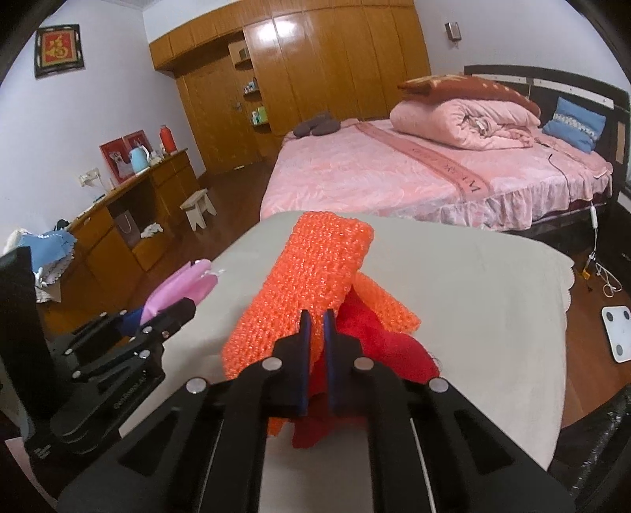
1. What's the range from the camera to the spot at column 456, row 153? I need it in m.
It's roughly 0.78 metres from the lens.
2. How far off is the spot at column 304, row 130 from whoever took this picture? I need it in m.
That's 1.66 metres.
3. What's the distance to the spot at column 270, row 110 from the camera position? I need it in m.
The depth is 2.57 metres.
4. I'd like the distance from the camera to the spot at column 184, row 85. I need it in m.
Its depth is about 2.54 metres.
